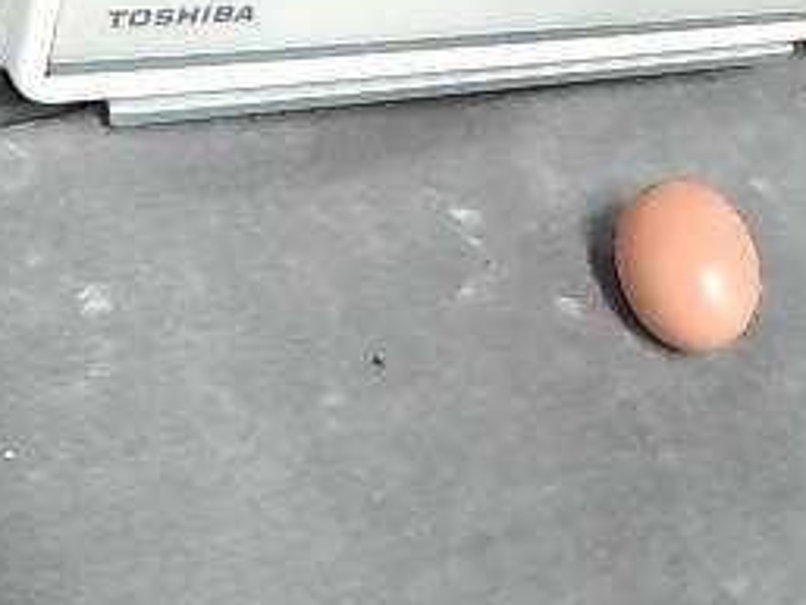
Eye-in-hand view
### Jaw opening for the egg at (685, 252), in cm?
4.6 cm

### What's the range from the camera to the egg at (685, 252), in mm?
452 mm

